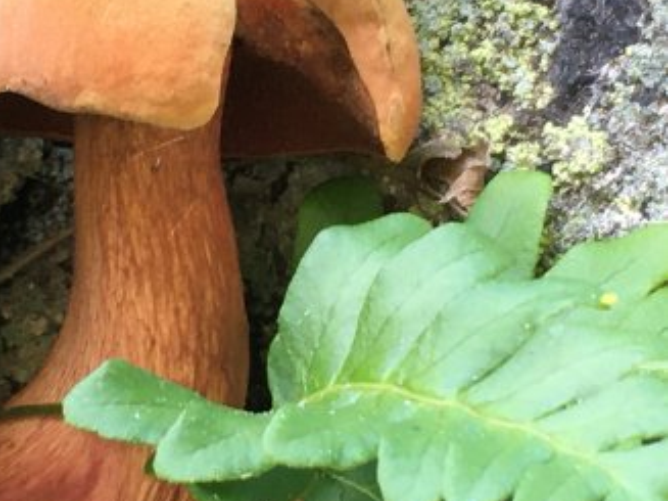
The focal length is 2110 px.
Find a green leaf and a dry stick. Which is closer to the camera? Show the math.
Green leaf: pixel (331, 301), depth: about 33.3 cm
Dry stick: pixel (5, 275), depth: about 40.9 cm
Compare the depths: 33.3 < 40.9
Closer to the camera: green leaf
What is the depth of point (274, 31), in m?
0.385
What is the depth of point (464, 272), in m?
0.322
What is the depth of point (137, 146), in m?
0.365
